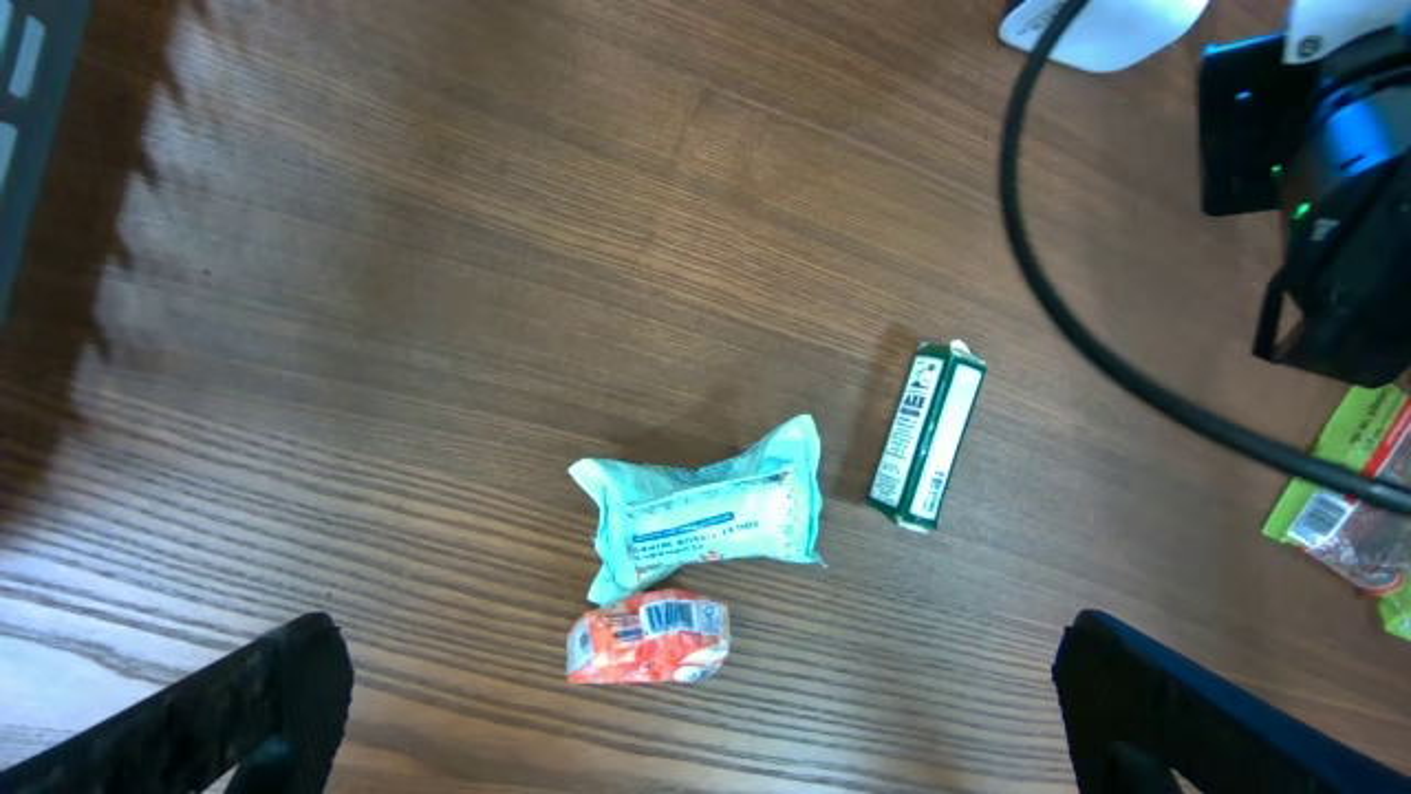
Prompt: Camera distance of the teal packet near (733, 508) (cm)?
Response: 33.6 centimeters

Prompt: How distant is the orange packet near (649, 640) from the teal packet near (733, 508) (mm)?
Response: 72 millimeters

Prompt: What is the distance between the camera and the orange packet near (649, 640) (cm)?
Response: 32.9 centimeters

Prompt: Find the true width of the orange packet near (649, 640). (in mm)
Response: 41 millimeters

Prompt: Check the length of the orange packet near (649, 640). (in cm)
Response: 7.4 centimeters

